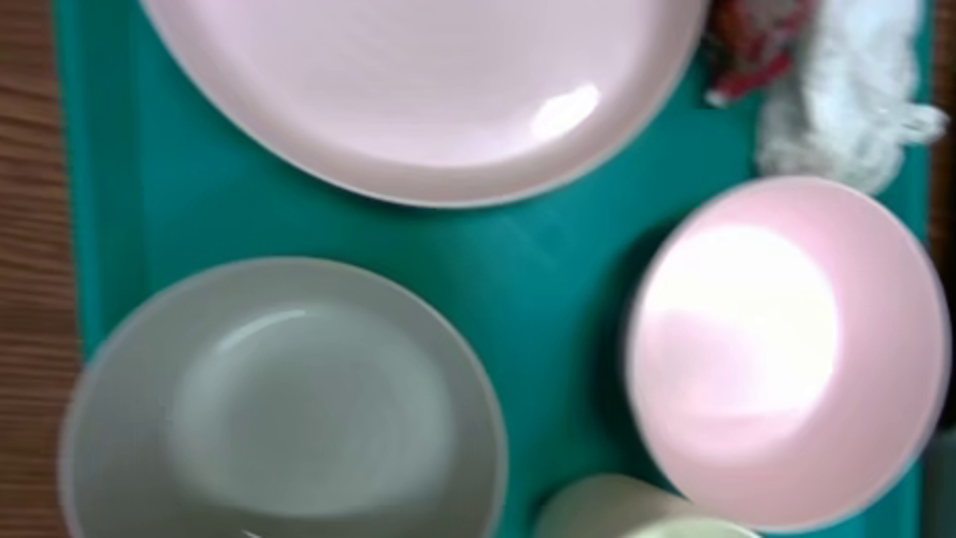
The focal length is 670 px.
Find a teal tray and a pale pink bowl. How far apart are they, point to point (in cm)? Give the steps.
Teal tray: pixel (190, 203), depth ~ 22.0 cm
Pale pink bowl: pixel (786, 361), depth ~ 27.3 cm
Offset in the image plane ~ 22.0 cm
Depth offset = 27.3 - 22.0 = 5.3 cm
Total distance = sqrt(offset in the image plane**2 + depth offset**2) = sqrt(22.0**2 + 5.3**2) = 22.6 cm
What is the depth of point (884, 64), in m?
0.236
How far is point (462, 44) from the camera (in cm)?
23.3
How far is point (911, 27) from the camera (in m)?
0.242
